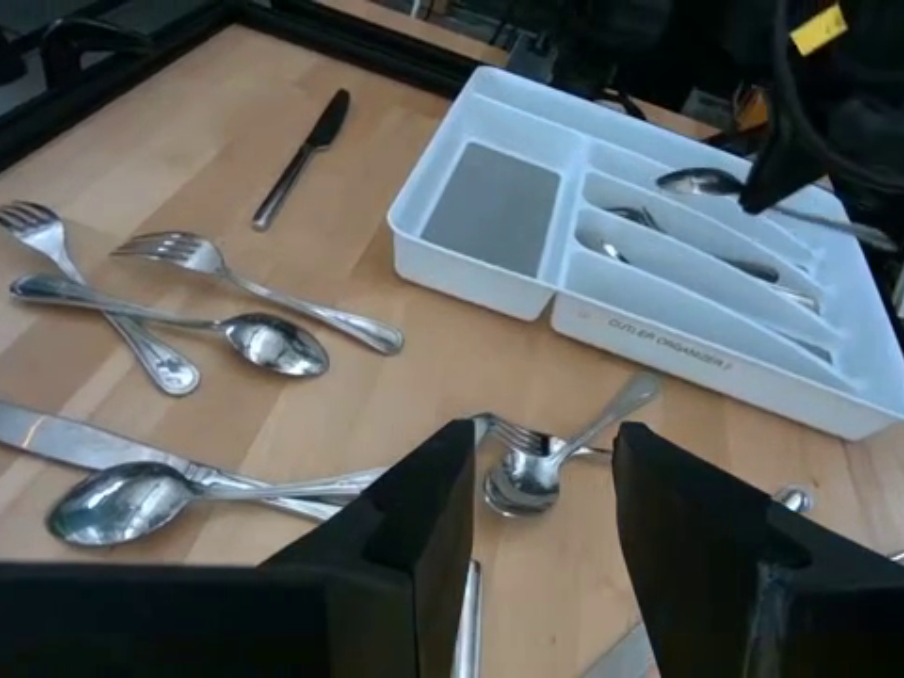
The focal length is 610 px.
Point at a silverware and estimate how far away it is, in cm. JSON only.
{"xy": [522, 486], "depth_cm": 32.4}
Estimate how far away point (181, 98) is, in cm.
51.6
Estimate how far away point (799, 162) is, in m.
0.379
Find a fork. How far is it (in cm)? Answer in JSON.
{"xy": [32, 223], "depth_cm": 36.4}
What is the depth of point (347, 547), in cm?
6.2
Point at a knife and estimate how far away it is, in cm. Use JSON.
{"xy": [321, 138], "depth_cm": 51.9}
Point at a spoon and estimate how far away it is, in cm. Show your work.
Location: (274, 345)
Endpoints: (31, 275), (328, 359)
Span in pixels = sqrt((328 - 31)^2 + (359 - 275)^2) = 309 px
Physical span ≈ 17.7 cm
Distance from the camera = focal length * physical span / span in pixels = 610 * 17.7 / 309 = 34.9 cm
